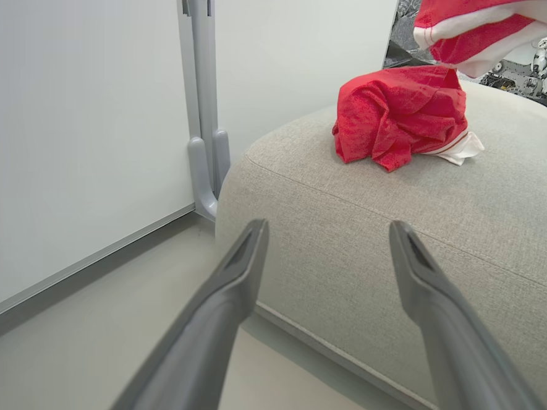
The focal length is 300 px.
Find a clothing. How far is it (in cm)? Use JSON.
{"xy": [400, 109], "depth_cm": 35.6}
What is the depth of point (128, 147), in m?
0.533
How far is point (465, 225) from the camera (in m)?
0.326
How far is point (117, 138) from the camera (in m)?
0.507
